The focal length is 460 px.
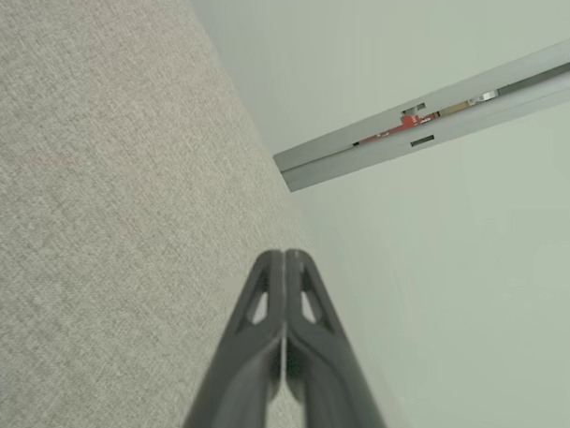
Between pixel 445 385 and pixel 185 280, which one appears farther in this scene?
pixel 445 385

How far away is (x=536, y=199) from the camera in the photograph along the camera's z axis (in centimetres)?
70.6

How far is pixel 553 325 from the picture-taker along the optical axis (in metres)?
0.823

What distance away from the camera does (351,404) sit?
0.065 metres

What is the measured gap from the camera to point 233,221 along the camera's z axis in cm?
30.6

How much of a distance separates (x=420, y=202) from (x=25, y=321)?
66.9 centimetres

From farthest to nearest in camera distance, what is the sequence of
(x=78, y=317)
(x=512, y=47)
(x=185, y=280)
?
(x=512, y=47), (x=185, y=280), (x=78, y=317)

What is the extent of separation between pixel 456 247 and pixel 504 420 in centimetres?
48.3

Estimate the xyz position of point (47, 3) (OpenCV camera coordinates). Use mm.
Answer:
(-110, -98, 211)

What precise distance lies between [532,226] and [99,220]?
2.341 feet

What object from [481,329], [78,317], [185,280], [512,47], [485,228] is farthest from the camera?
[481,329]

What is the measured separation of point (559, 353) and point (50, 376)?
946 mm

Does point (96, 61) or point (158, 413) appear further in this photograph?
point (96, 61)

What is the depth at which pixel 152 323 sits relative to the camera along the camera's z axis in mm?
206

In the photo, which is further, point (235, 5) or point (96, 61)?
point (235, 5)

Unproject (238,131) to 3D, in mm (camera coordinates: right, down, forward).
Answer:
(-37, -67, 371)

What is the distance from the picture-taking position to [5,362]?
14.2cm

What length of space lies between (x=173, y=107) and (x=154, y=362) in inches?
6.16

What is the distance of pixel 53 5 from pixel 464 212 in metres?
0.663

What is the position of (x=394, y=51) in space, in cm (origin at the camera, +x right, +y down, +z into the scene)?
(14.7, -21.8, 62.4)

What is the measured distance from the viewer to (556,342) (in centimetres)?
84.2

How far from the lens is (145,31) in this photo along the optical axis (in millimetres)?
283

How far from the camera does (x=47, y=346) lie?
0.157 m
